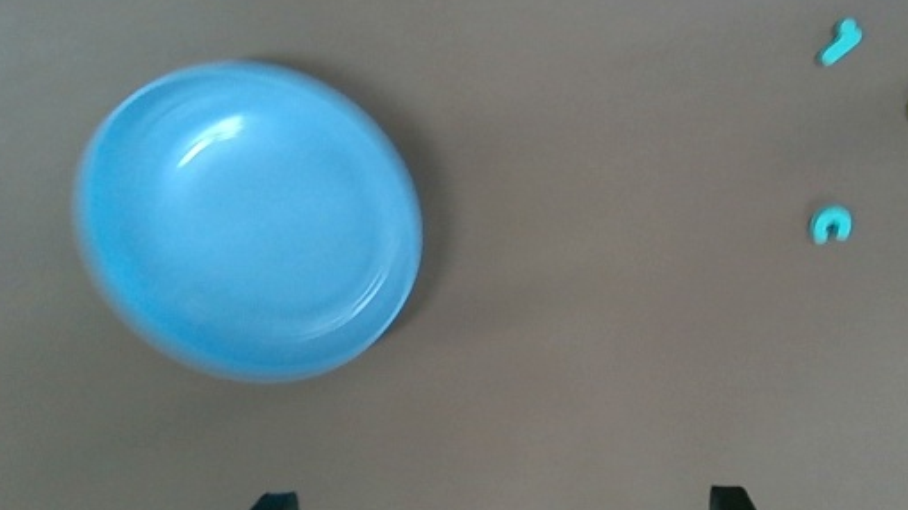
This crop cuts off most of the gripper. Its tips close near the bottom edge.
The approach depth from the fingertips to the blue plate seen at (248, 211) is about 26.7 cm.
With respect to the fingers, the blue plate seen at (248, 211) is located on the left.
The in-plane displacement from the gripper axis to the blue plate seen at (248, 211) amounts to 17.8 cm to the left and 6.0 cm up.
